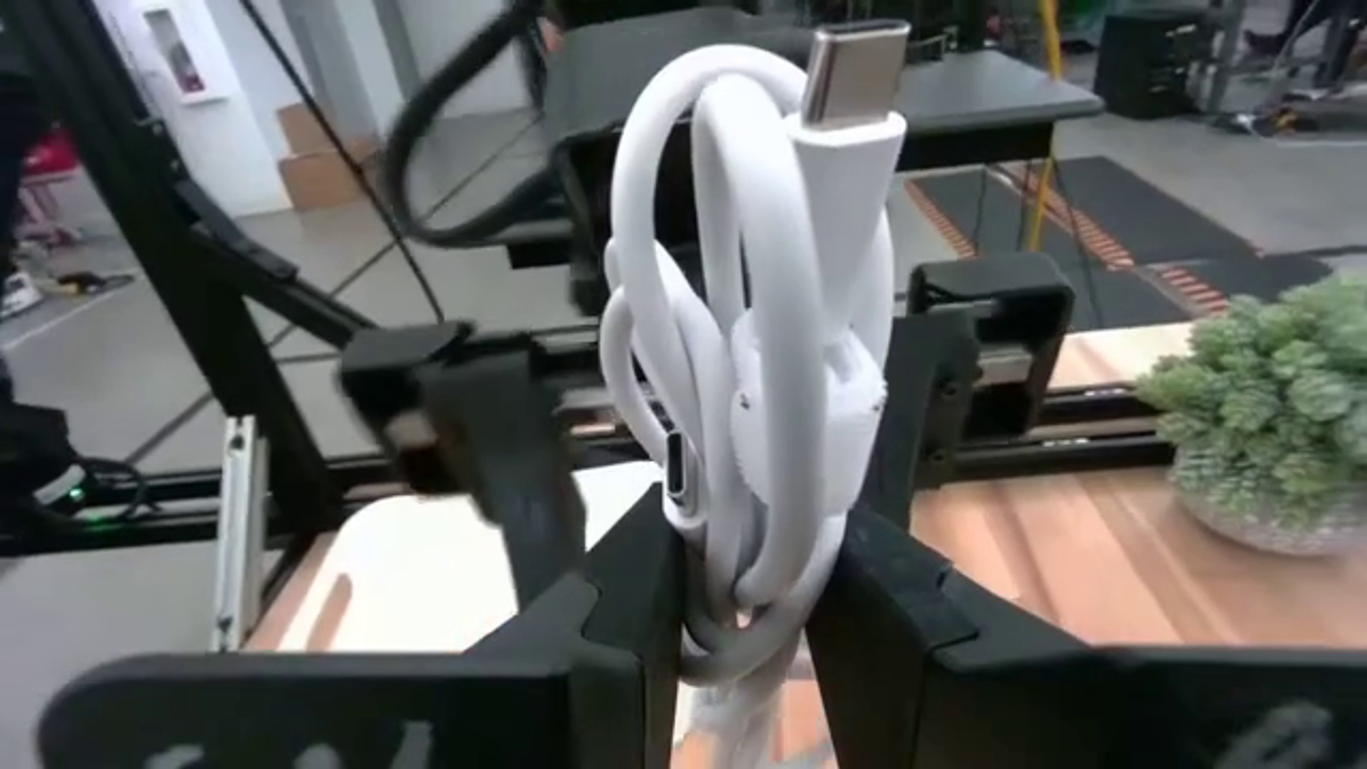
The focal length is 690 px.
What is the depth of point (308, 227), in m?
4.576
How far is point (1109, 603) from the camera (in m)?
0.372
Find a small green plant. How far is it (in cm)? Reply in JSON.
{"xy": [1261, 398], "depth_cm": 33.7}
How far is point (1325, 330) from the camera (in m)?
0.332
